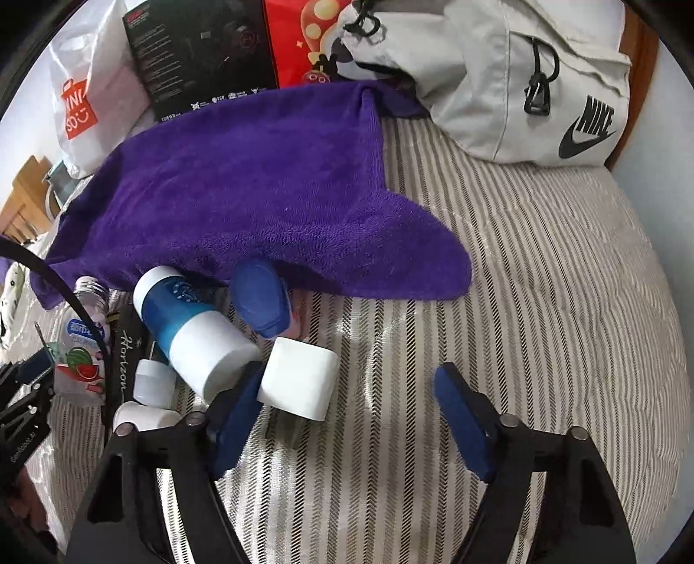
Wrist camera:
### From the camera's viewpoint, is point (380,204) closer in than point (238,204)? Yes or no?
Yes.

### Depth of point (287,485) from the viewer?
The z-distance from the camera to point (287,485) is 9.5 cm.

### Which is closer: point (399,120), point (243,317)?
In the comparison between point (399,120) and point (243,317), the closer to the camera is point (243,317).

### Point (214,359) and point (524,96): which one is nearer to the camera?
Depth-wise, of point (214,359) and point (524,96), the nearer is point (214,359).

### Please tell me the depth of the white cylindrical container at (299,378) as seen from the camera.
In camera coordinates, the white cylindrical container at (299,378) has a depth of 9.7 cm.

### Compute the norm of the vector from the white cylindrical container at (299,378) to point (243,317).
The distance of the white cylindrical container at (299,378) from point (243,317) is about 3.3 cm.

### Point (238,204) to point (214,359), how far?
A string stretched from point (238,204) to point (214,359) would measure 12.0 cm.

